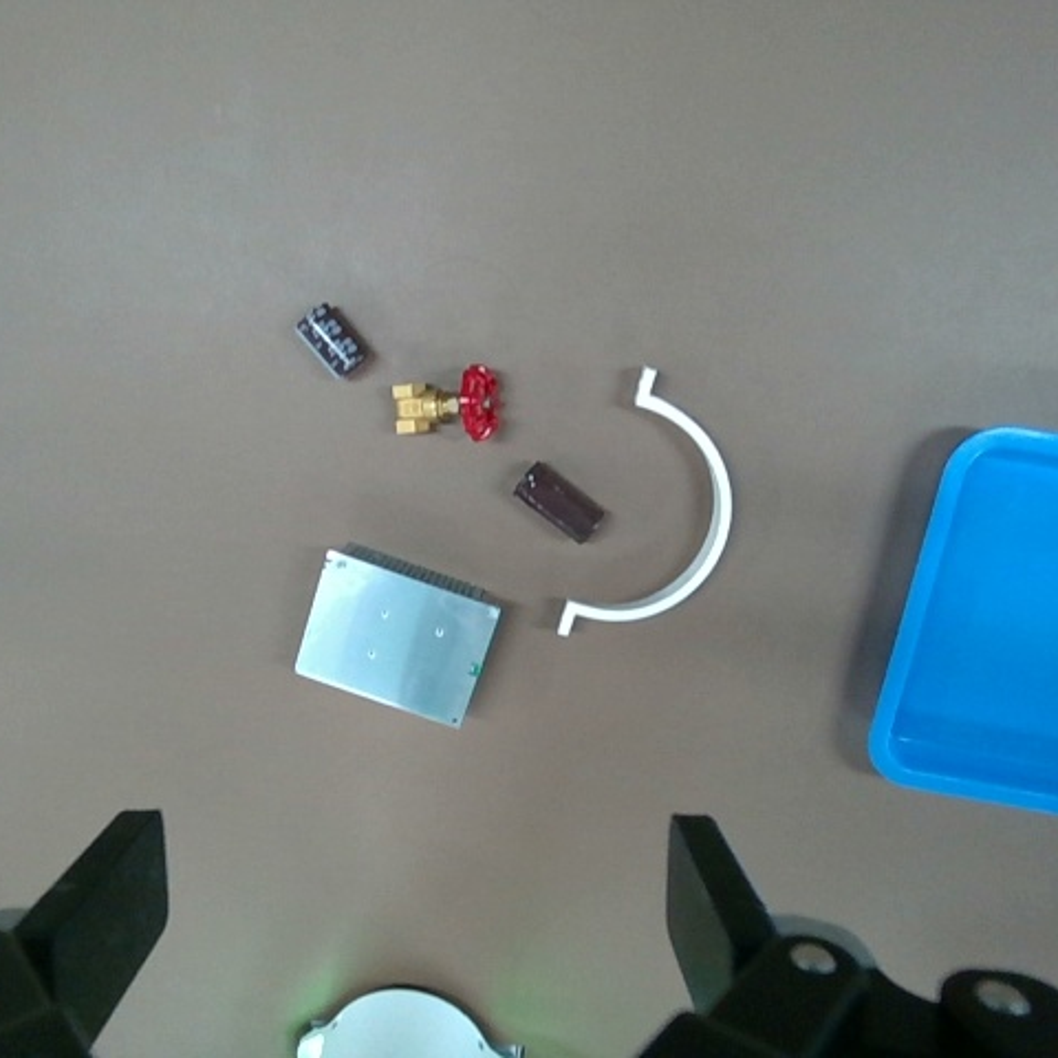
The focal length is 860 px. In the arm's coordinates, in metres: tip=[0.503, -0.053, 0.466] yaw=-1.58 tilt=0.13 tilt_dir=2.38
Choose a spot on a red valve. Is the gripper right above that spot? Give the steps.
Red valve: pixel (479, 402)
Spot straight below the gripper: (515, 503)
Gap right in the picture ≈ -0.022 m
Gap up in the picture ≈ 0.076 m
Picture right, in the arm's axes = (cos(yaw), sin(yaw)) = (cos(-1.58), sin(-1.58)) = (-0.009, -1.000)
Picture up, in the arm's axes = (-sin(yaw), cos(yaw)) = (1.000, -0.009)
Move = gap right · picture right + gap up · picture up = -0.022 · (-0.009, -1.000) + 0.076 · (1.000, -0.009) = (0.076, 0.021) m
Target = tip + move = (0.503, -0.053) + (0.076, 0.021) = (0.579, -0.032) m
Length of the move = √(0.076² + 0.021²) = 0.079 m
Lined up (within 0.02 m)? 0.079 ≥ 0.02, so no
